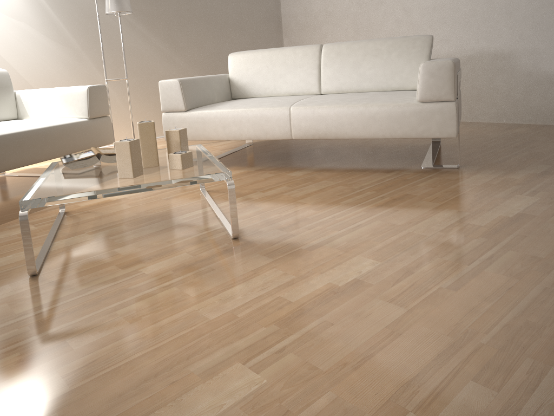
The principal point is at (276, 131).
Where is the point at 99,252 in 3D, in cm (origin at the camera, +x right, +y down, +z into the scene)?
(-64, 43, 171)

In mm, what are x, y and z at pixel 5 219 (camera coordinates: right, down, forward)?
(-1276, 409, 2228)

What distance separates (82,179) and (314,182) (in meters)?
1.16

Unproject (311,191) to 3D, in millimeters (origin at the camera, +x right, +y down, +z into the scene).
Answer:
(167, 288, 2300)

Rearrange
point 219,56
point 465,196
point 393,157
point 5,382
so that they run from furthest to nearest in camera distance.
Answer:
point 219,56 > point 393,157 > point 465,196 > point 5,382

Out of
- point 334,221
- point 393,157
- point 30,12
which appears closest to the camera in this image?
point 334,221

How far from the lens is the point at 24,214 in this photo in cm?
151

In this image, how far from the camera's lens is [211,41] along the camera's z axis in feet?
16.4

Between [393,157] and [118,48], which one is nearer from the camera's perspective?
[393,157]

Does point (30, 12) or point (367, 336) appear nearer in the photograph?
point (367, 336)

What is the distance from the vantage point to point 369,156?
3.00 metres

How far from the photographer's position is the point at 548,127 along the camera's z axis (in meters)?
3.56

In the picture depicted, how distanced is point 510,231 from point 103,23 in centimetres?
372

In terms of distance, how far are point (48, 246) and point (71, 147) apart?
1.12 meters

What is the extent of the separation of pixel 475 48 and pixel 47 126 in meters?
3.32

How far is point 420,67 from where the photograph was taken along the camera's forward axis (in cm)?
239

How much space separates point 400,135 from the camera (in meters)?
2.48

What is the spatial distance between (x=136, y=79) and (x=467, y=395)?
406 centimetres

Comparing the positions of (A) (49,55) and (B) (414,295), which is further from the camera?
(A) (49,55)

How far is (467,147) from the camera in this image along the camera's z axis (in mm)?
3070

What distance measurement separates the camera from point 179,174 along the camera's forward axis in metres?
1.73

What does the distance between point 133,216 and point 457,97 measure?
1.76m

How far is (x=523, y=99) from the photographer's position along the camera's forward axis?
149 inches
